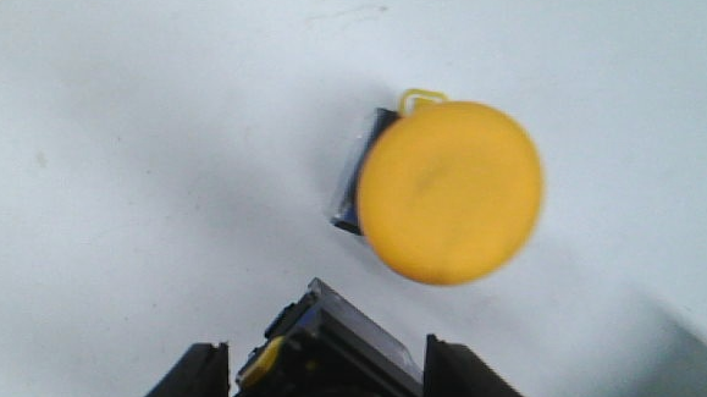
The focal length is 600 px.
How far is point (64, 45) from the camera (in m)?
0.176
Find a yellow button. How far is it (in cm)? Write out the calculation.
Location: (451, 177)
Opposite edges: (358, 193), (541, 193)
Size in pixels = 541 - 358 = 183 px
Actual size ~ 3.6 cm
Depth = focal length * actual size / size in pixels = 600 * 3.6 / 183 = 11.8 cm
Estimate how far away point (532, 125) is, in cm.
19.2
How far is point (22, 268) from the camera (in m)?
0.186
